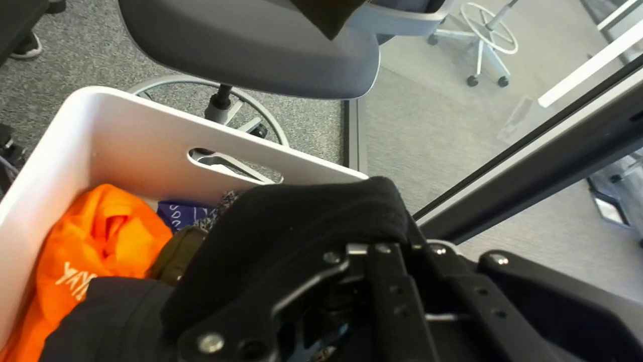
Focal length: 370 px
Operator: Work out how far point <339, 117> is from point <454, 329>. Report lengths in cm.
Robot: Around 169.6cm.
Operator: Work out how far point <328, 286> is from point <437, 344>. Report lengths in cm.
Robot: Around 3.7cm.
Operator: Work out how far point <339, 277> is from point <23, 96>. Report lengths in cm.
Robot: Around 138.6cm.
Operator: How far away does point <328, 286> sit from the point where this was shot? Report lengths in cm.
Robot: It's about 11.3cm away.
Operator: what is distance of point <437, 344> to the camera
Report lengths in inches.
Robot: That's 3.4in.
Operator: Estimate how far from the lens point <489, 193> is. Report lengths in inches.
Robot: The camera is 31.8in from point <489, 193>.
